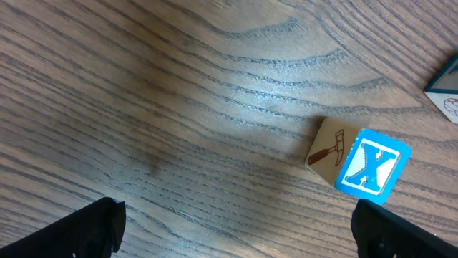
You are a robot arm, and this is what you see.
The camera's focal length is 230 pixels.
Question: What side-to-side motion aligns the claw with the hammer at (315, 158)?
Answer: 5 centimetres to the right

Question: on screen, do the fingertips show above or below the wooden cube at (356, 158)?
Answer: Below

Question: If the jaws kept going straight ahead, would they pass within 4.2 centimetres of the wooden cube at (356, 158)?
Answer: No

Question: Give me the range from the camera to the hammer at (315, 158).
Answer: Approx. 13 centimetres

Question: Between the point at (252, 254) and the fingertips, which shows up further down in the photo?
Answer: The point at (252, 254)

